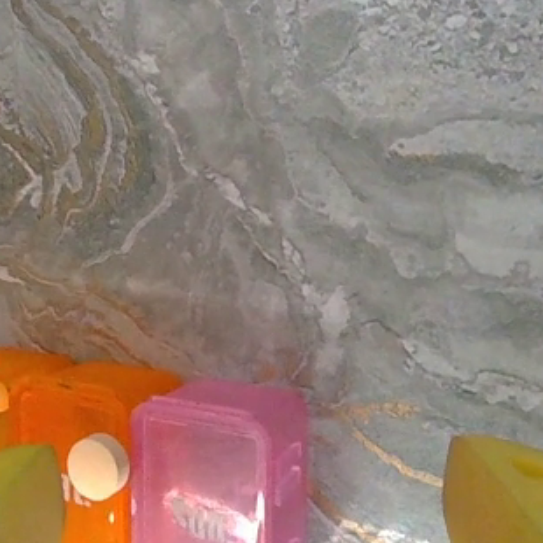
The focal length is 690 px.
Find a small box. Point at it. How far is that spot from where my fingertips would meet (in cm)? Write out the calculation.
Where the fingertips would meet: pixel (253, 473), depth ≈ 9.3 cm
Small box: pixel (221, 445), depth ≈ 11.7 cm
Ahead = object depth - fingertip depth = 11.7 - 9.3 = 2.4 cm
Right of the fingertips ≈ -0.5 cm
Down from the fingertips ≈ 0.4 cm
Straight-line distance = √(ahead² + right² + down²) = √(2.4² + (-0.5)² + 0.4²) = 2.5 cm
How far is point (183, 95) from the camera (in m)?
0.142
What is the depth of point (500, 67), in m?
0.115
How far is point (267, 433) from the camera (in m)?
0.114
